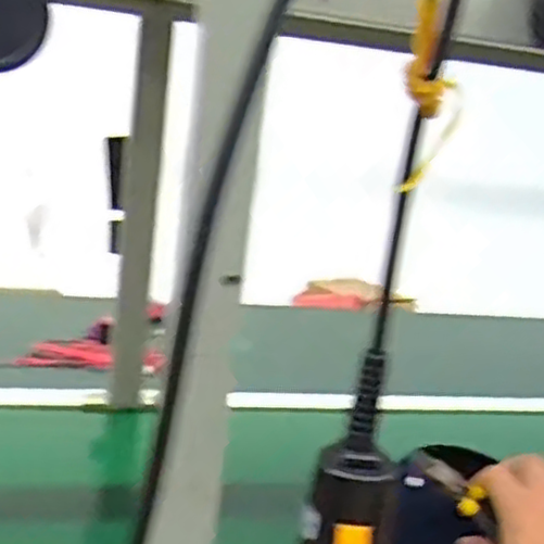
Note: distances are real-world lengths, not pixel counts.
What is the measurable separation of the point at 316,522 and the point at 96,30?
1.89 m

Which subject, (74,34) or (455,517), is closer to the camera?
(455,517)

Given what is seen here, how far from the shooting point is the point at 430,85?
0.26 meters

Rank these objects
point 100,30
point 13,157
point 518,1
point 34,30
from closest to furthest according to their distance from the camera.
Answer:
point 34,30, point 518,1, point 100,30, point 13,157

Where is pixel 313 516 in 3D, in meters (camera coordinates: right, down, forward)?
(0.016, 0.092, 0.300)

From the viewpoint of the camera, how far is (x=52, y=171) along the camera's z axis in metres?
2.41

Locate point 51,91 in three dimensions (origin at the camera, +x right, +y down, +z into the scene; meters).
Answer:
(-0.636, -0.520, 2.279)

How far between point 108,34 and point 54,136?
49.4 cm

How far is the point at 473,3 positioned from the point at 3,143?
81.16 inches

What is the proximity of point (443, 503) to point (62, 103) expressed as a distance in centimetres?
195.6

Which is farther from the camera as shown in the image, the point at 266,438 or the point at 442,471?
the point at 266,438

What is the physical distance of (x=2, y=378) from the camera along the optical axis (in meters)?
1.09

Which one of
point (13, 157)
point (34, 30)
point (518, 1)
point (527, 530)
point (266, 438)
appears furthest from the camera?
point (13, 157)

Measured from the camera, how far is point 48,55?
2.15m

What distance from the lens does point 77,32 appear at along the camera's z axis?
6.593 ft

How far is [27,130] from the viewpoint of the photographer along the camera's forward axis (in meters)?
2.37

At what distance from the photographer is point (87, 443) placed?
3.186 ft

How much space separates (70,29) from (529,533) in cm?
174.7

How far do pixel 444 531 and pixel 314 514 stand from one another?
400 millimetres

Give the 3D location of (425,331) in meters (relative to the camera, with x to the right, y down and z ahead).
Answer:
(0.340, 0.133, 1.768)

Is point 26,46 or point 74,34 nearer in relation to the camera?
point 26,46

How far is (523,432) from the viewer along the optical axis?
116.9 centimetres

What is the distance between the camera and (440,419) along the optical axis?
1110 mm
